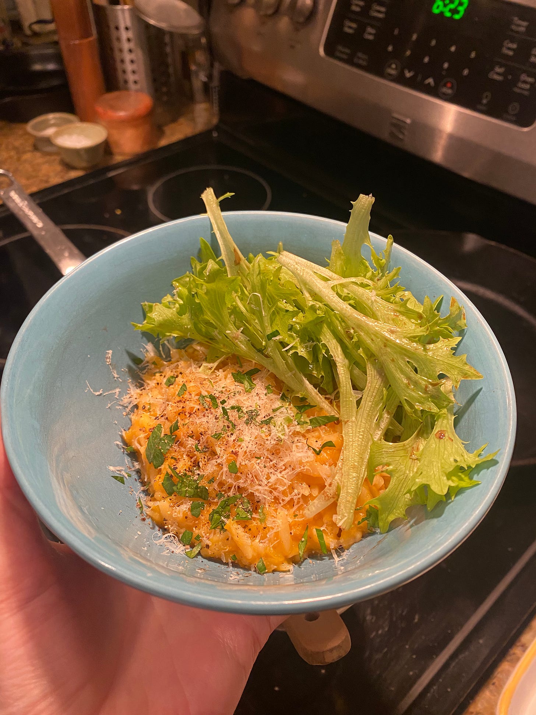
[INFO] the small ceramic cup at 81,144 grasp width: 6cm
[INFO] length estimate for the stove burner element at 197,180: 15cm
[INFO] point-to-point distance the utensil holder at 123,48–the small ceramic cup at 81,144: 13cm
